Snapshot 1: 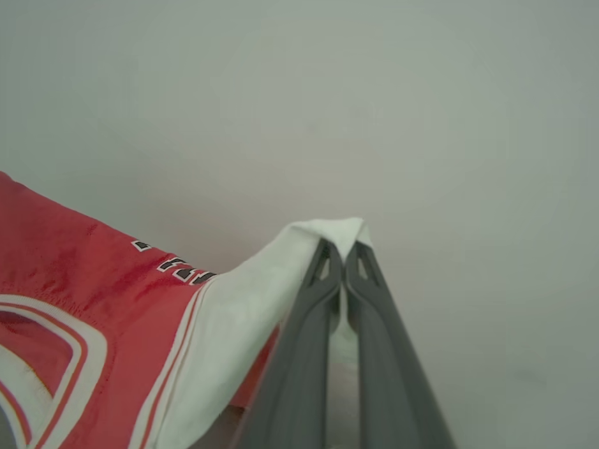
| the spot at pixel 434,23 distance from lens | 0.23 m. |
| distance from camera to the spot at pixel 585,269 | 0.25 m. |
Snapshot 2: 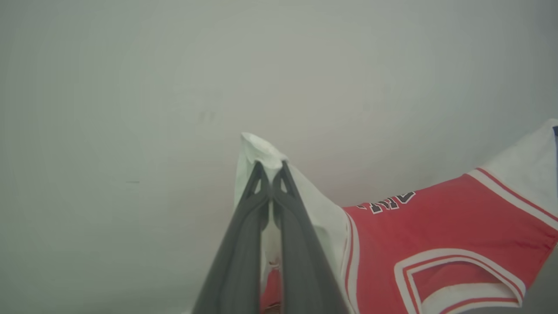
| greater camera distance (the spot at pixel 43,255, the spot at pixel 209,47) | The spot at pixel 43,255. |
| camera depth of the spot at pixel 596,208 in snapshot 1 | 0.23 m. |
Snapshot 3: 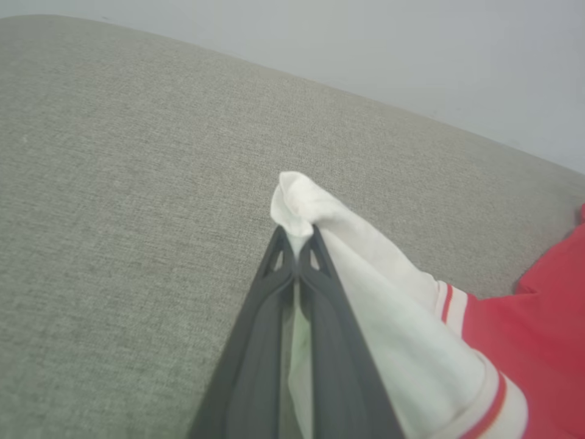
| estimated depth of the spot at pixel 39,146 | 0.18 m. |
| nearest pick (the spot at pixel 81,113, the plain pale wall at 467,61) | The spot at pixel 81,113. |
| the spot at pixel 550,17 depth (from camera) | 0.44 m. |
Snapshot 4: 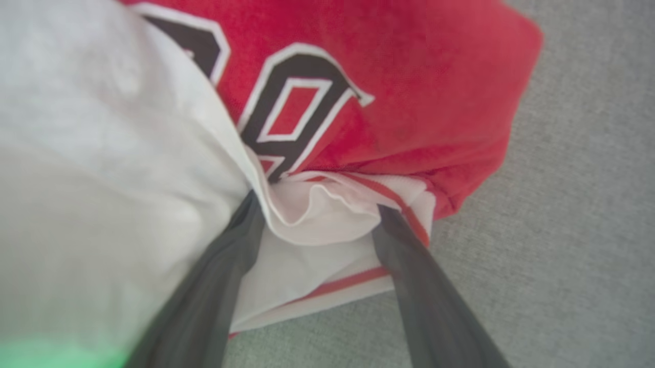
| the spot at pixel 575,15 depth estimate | 0.08 m. |
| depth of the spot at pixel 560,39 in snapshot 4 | 0.08 m. |
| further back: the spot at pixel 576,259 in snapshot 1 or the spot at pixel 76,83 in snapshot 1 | The spot at pixel 76,83 in snapshot 1. |
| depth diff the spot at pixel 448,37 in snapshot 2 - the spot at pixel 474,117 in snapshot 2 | -0.10 m. |
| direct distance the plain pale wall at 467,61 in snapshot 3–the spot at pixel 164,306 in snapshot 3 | 0.62 m. |
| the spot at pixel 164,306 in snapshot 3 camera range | 0.14 m. |
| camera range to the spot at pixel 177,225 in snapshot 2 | 0.37 m. |
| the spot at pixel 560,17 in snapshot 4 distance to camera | 0.08 m. |
